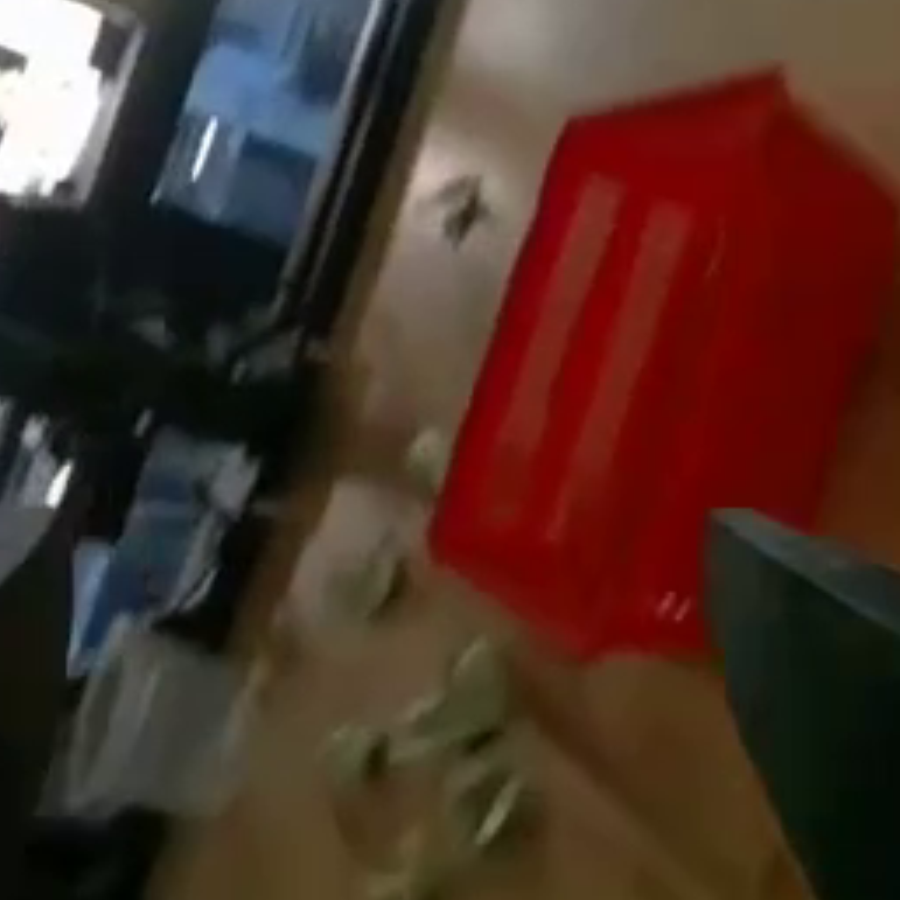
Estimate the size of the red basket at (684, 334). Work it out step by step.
True size ≈ 14.8 cm
Edges: (577, 648), (771, 74)
Size in pixels = sqrt((771 - 577)^2 + (648 - 74)^2) = 606 px
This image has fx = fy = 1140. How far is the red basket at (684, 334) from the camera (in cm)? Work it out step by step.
Distance = focal length * true size / size in pixels = 1140 * 14.8 / 606 = 27.8 cm
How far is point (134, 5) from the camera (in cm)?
121.4
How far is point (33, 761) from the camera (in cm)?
9.4
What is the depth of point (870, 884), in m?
0.081
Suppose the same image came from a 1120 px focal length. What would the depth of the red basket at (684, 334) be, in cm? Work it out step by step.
Distance = focal length * true size / size in pixels = 1120 * 14.8 / 606 = 27.4 cm
